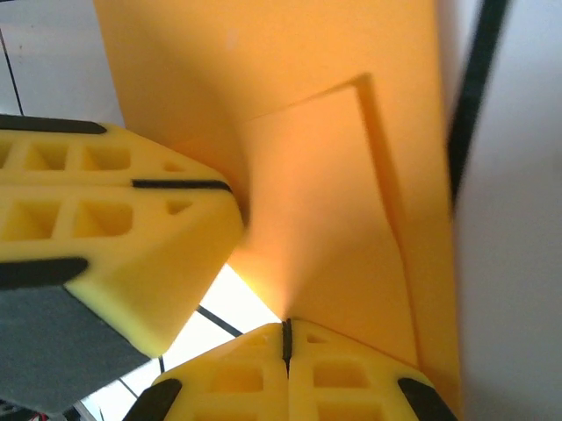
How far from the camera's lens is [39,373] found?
0.069 m

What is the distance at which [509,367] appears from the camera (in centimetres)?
6.1

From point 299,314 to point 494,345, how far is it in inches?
1.69

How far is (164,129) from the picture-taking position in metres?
0.101

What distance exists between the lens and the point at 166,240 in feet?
0.222

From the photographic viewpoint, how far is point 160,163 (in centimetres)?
8.3

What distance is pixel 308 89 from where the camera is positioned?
0.068 meters

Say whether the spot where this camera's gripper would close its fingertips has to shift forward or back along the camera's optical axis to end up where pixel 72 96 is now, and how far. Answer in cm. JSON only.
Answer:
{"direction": "forward", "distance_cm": 4.0}

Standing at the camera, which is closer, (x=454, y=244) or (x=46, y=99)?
(x=454, y=244)

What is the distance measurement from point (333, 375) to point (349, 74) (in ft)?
0.196

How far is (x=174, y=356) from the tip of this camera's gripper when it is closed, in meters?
0.078

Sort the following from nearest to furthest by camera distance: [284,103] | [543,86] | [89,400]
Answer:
[543,86]
[284,103]
[89,400]

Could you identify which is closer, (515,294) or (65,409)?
(515,294)

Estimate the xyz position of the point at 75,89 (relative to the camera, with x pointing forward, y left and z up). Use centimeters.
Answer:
(12.9, 7.7, 4.7)

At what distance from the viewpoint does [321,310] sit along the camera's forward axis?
83 mm

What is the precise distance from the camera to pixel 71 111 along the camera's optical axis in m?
0.137

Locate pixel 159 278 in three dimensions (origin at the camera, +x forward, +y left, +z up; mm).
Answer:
(69, 24, -13)

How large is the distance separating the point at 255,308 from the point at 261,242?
24 millimetres

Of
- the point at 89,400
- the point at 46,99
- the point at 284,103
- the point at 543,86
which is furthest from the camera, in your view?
the point at 89,400

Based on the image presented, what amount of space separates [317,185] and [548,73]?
0.134 ft

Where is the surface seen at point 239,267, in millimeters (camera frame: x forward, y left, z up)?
(99, 12, -15)

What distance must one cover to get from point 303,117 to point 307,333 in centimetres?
4.9

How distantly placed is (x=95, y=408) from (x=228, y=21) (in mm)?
308

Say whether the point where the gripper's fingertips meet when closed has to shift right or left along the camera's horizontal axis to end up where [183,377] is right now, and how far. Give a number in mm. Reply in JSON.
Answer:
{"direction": "left", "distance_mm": 20}

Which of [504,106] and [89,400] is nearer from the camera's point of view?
[504,106]

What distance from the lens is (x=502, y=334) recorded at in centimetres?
6.0

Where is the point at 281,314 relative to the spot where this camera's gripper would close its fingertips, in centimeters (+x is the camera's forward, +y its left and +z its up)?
(0.0, 0.2, 0.7)
